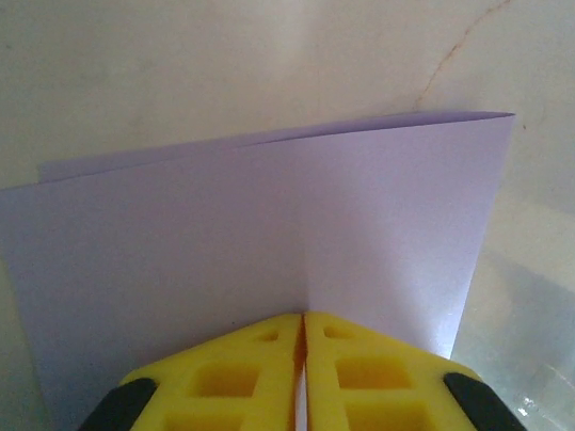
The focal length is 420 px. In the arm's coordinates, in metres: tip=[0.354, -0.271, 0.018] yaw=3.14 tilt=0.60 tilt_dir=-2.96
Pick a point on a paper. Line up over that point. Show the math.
Paper: at (137, 262)
Going straight down, the gripper lands at: (297, 332)
Gap right in the picture ≈ -0.031 m
Gap up in the picture ≈ 0.029 m
Picture right, in the arm's axes = (cos(yaw), sin(yaw)) = (cos(3.14), sin(3.14)) = (-1.000, 0.002)
Picture up, in the arm's axes = (-sin(yaw), cos(yaw)) = (-0.002, -1.000)
Move = gap right × picture right + gap up × picture up = -0.031 × (-1.000, 0.002) + 0.029 × (-0.002, -1.000) = (0.031, -0.029) m
New position = tip + move = (0.354, -0.271) + (0.031, -0.029) = (0.385, -0.300) m
Distance to move = √(0.031² + (-0.029)²) = 0.042 m
Lined up before the move (within 0.02 m)? 0.042 ≥ 0.02, so no
